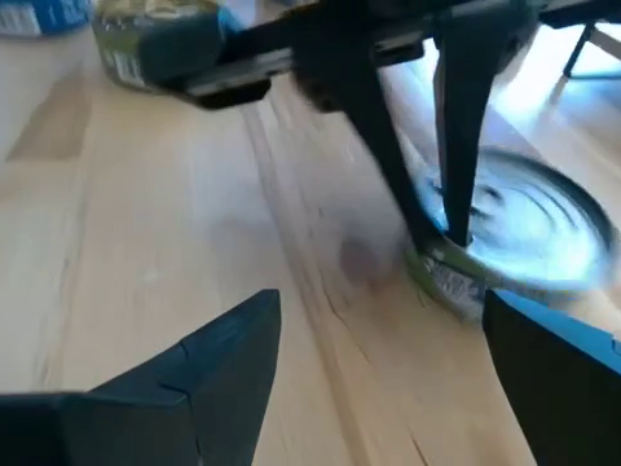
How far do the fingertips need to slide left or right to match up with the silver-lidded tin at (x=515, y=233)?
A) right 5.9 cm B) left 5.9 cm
A) right 5.9 cm

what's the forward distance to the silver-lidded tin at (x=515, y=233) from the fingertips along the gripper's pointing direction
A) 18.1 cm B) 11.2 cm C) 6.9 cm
C) 6.9 cm

